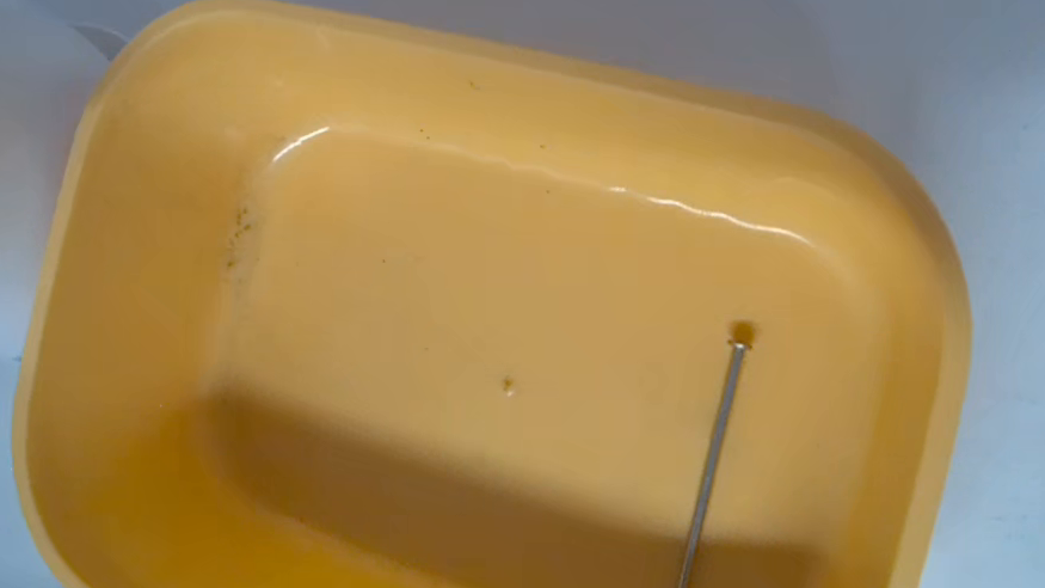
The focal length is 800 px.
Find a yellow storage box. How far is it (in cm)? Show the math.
Position in the image: (48, 379)
Opposite edges: (33, 326), (933, 534)
Apparent size = √((933 − 33)² + (534 − 326)²) = 924 px
True size ≈ 23.8 cm
Depth = focal length × true size ÷ apparent size = 800 × 23.8 ÷ 924 = 20.6 cm
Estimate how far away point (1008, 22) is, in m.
0.23
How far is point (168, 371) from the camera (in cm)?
26.1
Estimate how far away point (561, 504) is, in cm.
25.5
